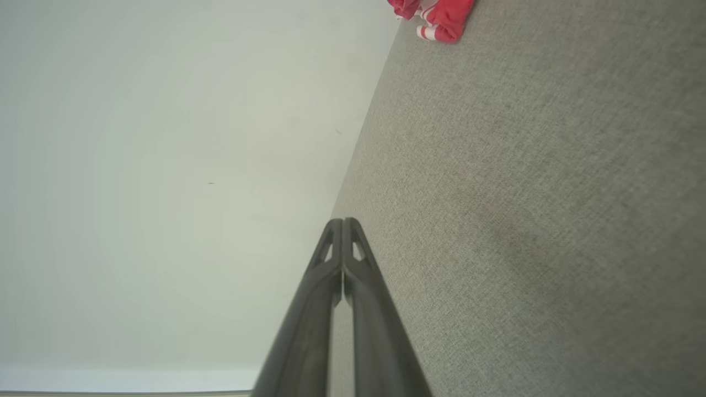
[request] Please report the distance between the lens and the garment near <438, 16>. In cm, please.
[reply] 20.8 cm.
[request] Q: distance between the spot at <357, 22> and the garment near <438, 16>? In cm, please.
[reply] 32.9 cm.
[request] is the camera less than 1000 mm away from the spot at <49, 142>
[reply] Yes.
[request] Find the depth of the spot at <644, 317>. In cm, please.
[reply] 9.1 cm.
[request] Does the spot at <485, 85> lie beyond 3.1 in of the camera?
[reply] Yes.
